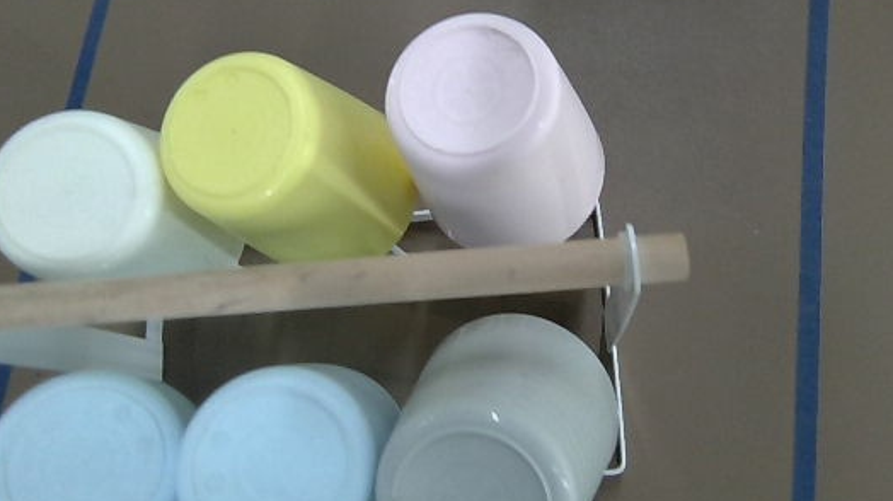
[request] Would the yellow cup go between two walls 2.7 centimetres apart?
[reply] No
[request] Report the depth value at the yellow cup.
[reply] About 24.9 centimetres
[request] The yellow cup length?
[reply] About 9.9 centimetres
